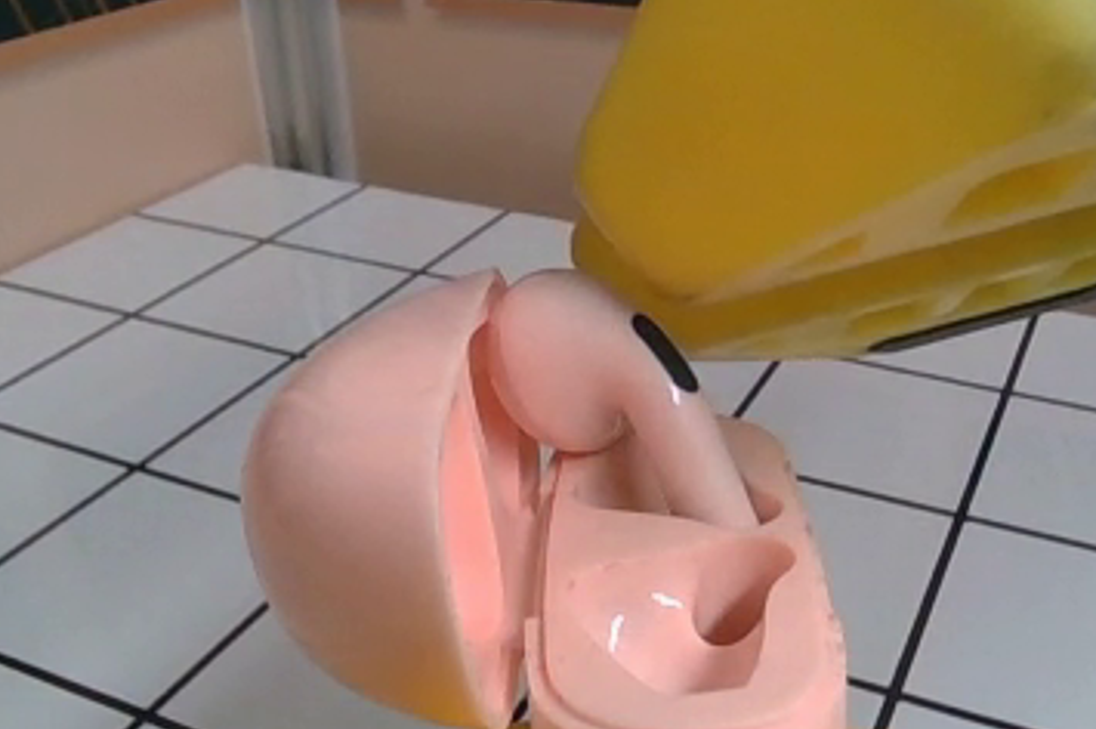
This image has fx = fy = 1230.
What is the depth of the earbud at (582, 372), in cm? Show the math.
Physical size ≈ 2.2 cm
Endpoints: (494, 313), (740, 477)
Apparent size = √((740 - 494)² + (477 - 313)²) = 296 px
Depth = focal length × physical size / apparent size = 1230 × 2.2 / 296 = 9.1 cm
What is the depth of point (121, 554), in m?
0.427
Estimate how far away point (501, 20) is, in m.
0.735
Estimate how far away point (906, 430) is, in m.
0.502
